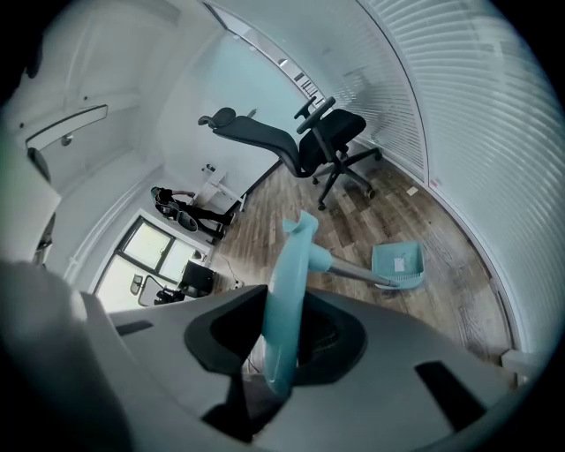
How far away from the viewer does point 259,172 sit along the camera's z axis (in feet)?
8.720

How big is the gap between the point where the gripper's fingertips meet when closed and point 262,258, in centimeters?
128.7

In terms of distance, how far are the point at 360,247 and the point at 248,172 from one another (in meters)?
2.538

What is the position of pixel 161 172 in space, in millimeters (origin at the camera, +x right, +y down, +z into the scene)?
(-2898, -1162, 2471)

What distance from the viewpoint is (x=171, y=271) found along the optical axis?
2118 millimetres

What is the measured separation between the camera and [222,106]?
68.41 inches

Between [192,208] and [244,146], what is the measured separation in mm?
1585

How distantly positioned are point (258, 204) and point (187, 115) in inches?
85.88

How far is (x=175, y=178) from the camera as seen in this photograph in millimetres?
2611

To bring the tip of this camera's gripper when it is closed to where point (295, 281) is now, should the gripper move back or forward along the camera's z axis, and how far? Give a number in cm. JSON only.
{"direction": "back", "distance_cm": 2.0}

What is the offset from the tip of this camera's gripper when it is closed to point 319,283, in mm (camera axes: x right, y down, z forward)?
(238, 340, 659)

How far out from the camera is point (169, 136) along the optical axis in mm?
1963

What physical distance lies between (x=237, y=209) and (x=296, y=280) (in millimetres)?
3141

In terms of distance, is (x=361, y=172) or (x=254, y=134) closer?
(x=254, y=134)

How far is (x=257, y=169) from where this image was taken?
260.1 cm

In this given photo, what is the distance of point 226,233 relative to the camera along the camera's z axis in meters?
2.721

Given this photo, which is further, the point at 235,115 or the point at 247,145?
the point at 247,145

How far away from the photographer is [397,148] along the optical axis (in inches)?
25.30

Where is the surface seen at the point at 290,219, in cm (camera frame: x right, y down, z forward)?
(9.1, -1.3, 135.0)

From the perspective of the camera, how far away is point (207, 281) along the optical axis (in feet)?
6.029

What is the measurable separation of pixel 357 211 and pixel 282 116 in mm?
2078

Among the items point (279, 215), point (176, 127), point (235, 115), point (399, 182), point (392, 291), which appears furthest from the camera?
point (176, 127)

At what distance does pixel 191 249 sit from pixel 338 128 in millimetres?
3292

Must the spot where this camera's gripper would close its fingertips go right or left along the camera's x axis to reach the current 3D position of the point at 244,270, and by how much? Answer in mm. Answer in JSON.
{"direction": "left", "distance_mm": 414}

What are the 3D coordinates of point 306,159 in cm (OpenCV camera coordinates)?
(15.9, -39.4, 80.4)

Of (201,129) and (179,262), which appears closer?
(201,129)

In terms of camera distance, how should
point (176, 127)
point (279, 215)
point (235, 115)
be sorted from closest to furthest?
point (235, 115) < point (279, 215) < point (176, 127)
